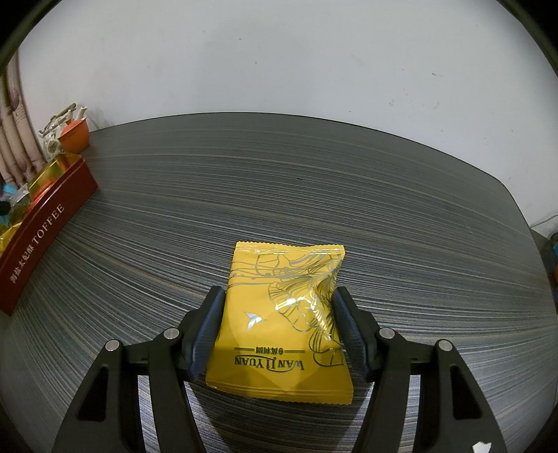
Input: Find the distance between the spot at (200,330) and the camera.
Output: roughly 0.075 metres
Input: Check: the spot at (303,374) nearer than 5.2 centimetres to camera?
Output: no
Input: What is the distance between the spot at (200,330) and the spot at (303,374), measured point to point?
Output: roughly 0.048 metres
